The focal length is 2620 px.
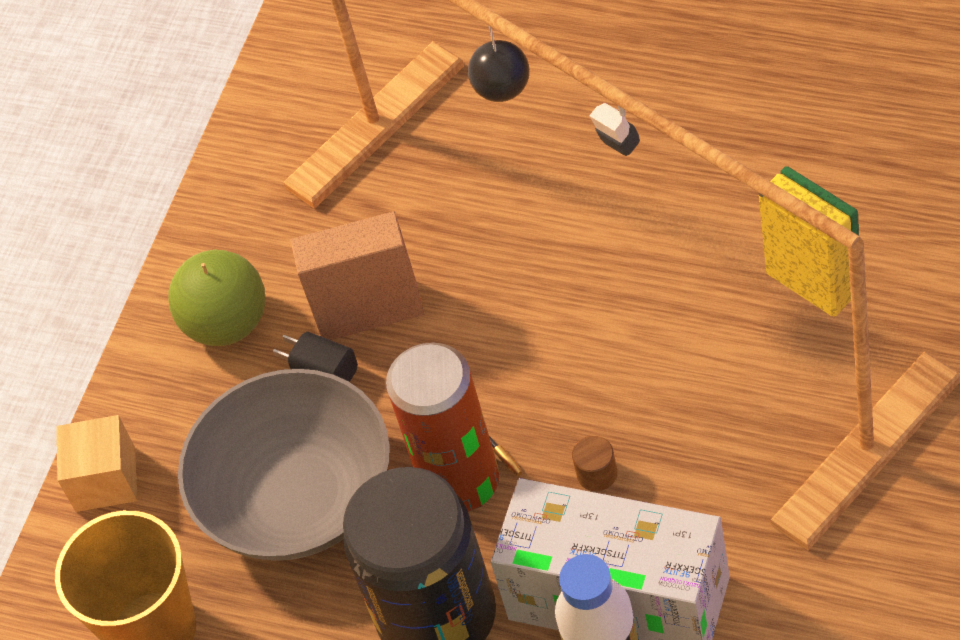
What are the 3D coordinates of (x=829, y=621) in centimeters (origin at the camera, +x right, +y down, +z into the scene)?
(21.9, 18.9, 164.3)

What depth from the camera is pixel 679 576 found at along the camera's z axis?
1.59 m

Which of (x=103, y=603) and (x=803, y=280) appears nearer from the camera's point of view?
(x=803, y=280)

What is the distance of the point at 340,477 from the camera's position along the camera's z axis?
5.742ft

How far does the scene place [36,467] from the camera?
104.56 inches

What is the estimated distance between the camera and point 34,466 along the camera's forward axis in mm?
2657

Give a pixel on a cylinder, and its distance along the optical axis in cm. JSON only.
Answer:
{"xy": [594, 463], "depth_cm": 170.0}

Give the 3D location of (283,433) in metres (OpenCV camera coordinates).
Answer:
(-0.133, 0.077, 1.770)

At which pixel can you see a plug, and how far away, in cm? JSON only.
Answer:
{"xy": [320, 356], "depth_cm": 177.8}

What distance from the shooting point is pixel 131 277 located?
2.77 metres

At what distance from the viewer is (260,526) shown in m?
1.74

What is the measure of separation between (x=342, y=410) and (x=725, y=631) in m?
0.30

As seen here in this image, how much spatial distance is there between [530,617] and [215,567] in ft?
0.72

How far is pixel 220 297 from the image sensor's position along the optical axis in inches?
70.13

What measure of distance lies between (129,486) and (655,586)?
1.256 feet

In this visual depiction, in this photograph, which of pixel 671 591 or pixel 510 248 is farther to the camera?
pixel 510 248

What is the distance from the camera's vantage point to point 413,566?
5.117 feet

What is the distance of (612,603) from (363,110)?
0.51m

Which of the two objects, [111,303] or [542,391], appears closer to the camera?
[542,391]
